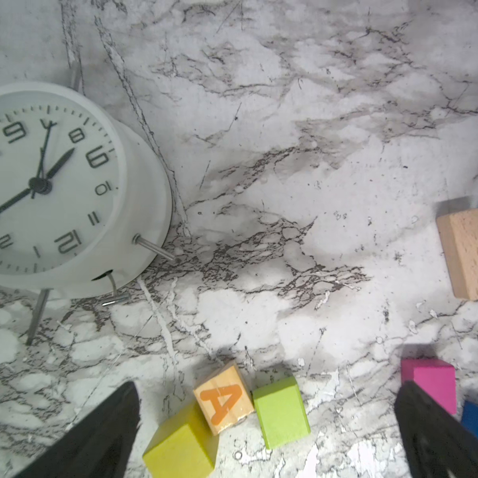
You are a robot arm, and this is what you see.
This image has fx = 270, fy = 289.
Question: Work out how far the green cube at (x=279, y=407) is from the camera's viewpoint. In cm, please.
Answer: 17.1cm

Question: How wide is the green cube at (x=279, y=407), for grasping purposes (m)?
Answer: 0.030m

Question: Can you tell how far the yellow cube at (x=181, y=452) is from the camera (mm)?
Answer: 151mm

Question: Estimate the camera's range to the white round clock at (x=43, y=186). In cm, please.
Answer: 14.2cm

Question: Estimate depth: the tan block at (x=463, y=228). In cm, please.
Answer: 19.1cm

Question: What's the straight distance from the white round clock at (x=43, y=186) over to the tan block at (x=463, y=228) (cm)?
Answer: 26.4cm

